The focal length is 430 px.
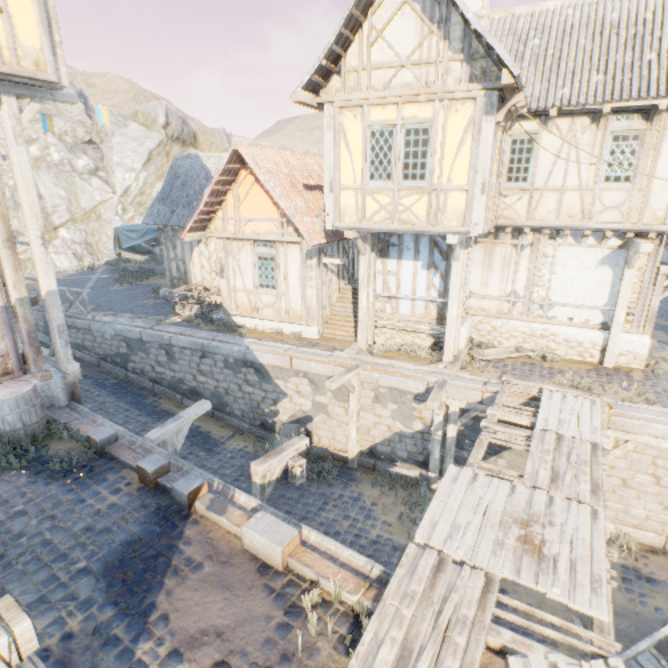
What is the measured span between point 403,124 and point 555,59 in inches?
205

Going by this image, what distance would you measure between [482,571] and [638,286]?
10.5 metres

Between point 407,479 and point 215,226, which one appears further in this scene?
point 215,226

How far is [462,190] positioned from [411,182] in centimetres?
124

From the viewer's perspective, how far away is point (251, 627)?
513cm

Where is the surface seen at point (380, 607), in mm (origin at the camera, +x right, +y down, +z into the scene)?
(559, 3257, 5042)

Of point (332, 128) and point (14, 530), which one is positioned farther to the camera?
point (332, 128)

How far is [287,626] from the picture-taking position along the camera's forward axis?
5.14 metres

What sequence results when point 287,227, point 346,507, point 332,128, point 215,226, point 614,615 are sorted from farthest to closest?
point 215,226 → point 287,227 → point 346,507 → point 332,128 → point 614,615

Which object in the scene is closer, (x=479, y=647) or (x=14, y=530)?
(x=479, y=647)

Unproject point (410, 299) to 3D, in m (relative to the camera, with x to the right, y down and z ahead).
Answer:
(2.41, -1.10, 13.48)

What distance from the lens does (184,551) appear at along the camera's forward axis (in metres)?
6.22

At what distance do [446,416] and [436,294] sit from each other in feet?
12.3

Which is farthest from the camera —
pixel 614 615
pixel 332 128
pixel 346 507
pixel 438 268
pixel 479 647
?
pixel 438 268

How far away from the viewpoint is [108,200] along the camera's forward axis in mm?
37605

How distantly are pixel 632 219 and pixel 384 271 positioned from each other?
6.82 metres

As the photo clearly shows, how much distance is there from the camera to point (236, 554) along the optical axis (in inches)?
243

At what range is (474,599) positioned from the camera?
5.17 meters

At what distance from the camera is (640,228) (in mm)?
11185

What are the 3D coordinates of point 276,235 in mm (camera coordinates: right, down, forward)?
(-1906, -3298, 14322)

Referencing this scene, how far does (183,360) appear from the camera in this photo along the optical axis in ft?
50.9

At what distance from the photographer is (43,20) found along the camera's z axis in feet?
27.4

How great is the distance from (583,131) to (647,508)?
9682 mm
